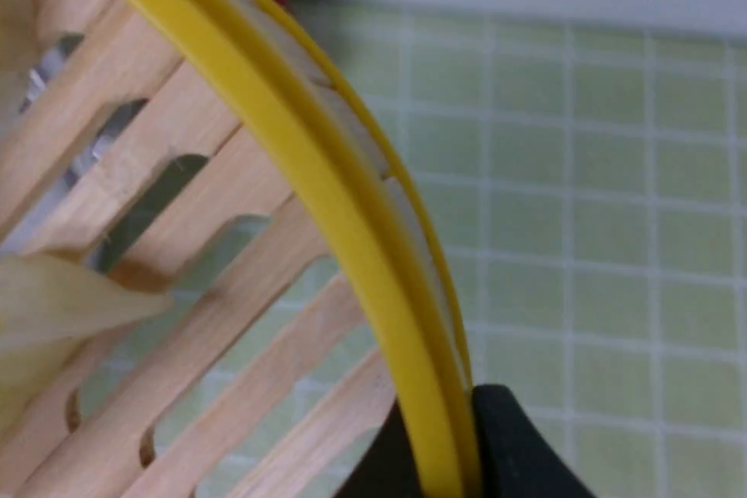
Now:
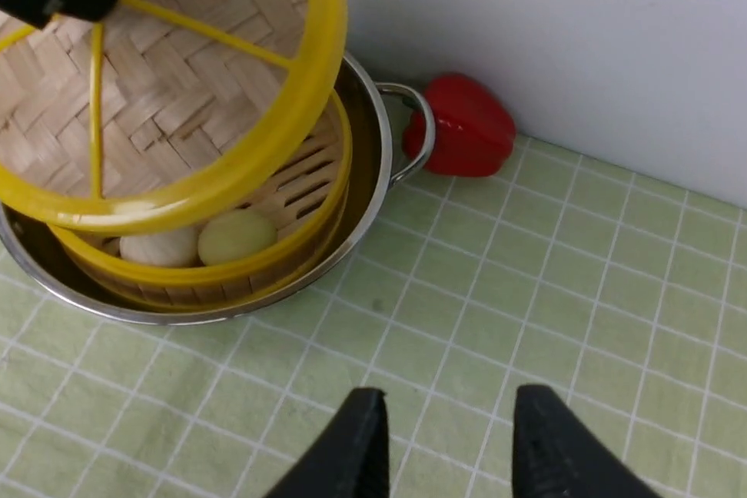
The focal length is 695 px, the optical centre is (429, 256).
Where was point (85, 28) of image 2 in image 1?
out of view
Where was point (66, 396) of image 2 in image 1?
out of view
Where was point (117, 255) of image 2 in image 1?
out of view
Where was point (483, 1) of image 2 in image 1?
out of view
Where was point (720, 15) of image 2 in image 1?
out of view
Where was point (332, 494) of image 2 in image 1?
on the gripper
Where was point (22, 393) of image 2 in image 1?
out of view
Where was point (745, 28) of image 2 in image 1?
out of view
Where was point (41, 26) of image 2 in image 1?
out of view
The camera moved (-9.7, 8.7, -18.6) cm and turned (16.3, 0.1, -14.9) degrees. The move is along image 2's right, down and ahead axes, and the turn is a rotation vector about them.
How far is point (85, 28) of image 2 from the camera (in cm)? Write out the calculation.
Match in image 1: out of view, so can't triangulate
Depth ≈ 34.1 cm
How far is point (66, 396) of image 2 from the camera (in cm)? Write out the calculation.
Match in image 1: out of view, so can't triangulate
Depth ≈ 48.1 cm
